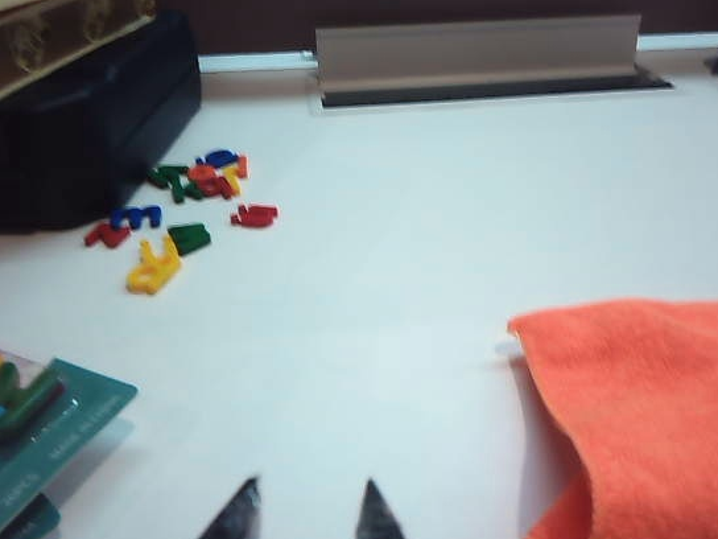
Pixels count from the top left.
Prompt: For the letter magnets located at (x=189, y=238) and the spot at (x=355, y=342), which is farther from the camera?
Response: the letter magnets located at (x=189, y=238)

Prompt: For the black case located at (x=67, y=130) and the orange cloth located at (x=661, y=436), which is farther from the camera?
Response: the black case

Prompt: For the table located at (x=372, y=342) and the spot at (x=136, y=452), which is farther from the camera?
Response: the table located at (x=372, y=342)

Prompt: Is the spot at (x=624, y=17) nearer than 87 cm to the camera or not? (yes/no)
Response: yes

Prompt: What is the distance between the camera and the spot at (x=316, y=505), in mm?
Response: 237 mm

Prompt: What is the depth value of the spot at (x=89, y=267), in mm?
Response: 378 mm

